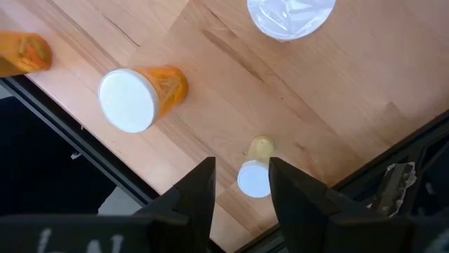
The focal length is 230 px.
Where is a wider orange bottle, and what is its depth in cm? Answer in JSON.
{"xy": [25, 52], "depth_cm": 20.8}
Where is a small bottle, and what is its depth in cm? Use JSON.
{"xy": [253, 181], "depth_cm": 15.6}
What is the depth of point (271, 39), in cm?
18.1
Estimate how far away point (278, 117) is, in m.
0.201
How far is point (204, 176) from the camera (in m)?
0.080
